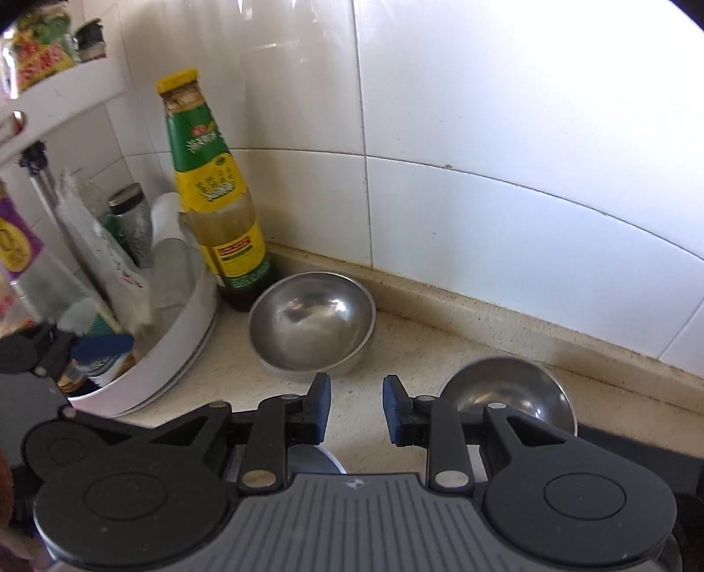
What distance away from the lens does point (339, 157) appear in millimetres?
265

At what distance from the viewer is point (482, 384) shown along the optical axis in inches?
9.58

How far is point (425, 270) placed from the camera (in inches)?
12.16

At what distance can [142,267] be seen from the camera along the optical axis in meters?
0.35

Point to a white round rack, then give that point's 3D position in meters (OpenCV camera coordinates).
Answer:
[176,343], at (-0.179, 0.040, 0.295)

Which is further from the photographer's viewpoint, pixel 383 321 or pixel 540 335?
pixel 383 321

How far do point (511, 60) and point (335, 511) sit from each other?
251 mm

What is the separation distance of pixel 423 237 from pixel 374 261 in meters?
0.07

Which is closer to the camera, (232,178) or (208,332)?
(232,178)

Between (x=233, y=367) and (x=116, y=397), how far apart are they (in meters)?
0.14

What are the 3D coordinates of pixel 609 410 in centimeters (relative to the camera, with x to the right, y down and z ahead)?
(25.6, 10.7, 24.5)

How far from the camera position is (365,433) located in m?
0.27

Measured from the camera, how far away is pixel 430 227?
0.27 metres

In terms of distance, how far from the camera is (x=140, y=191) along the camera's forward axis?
369 mm

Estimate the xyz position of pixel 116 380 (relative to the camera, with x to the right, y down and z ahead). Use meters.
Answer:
(-0.229, 0.073, 0.250)

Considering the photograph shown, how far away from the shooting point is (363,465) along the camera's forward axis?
0.810 ft

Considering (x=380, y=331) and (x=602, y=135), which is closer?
(x=602, y=135)

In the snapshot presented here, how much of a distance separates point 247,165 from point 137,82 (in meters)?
0.23
